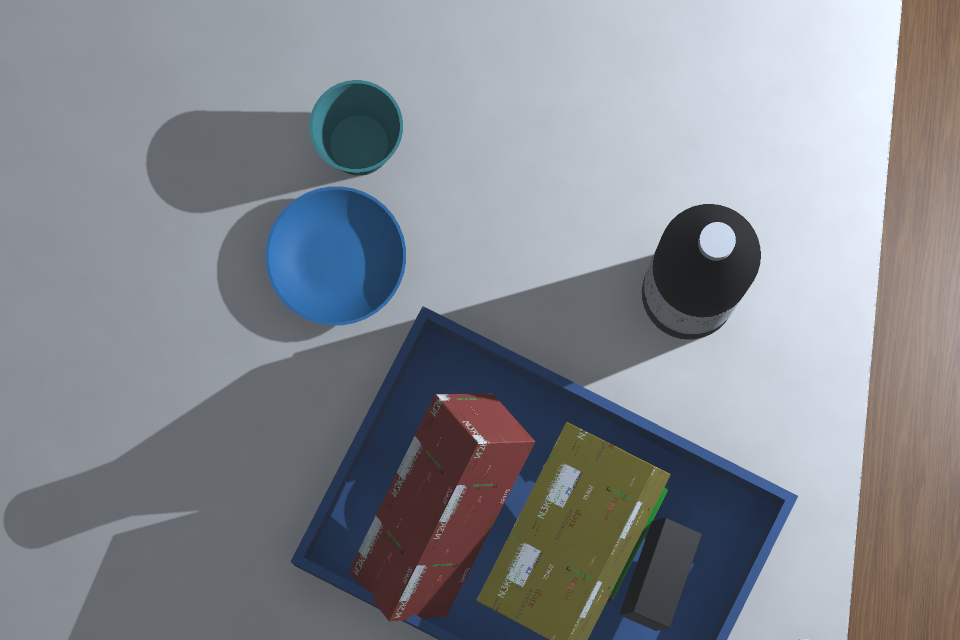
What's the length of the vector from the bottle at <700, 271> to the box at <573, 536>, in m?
0.28 metres

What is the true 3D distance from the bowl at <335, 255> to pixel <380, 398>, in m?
0.16 metres

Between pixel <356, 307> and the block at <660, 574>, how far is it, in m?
0.38 metres

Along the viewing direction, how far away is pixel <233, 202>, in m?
2.82 metres

